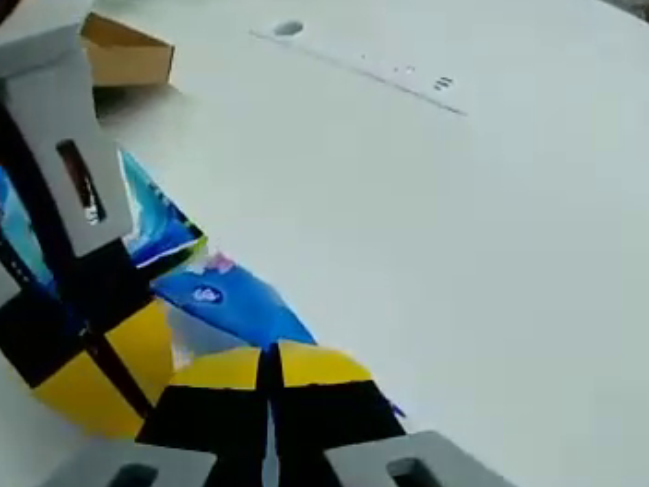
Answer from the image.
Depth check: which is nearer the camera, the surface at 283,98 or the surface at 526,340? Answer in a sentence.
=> In this photo, of the surface at 283,98 and the surface at 526,340, the one closer to the camera is the surface at 526,340.
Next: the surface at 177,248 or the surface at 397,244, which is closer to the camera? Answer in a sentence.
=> Weighing the surface at 177,248 against the surface at 397,244 for camera distance, the nearer is the surface at 177,248.
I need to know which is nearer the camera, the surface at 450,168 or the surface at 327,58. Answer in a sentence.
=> In the depth comparison of the surface at 450,168 and the surface at 327,58, the closer one is the surface at 450,168.
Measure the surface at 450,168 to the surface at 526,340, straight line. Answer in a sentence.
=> distance from the surface at 450,168 to the surface at 526,340 is roughly 0.136 metres
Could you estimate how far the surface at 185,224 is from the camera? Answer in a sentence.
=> Relative to the camera, the surface at 185,224 sits at a depth of 0.212 metres.
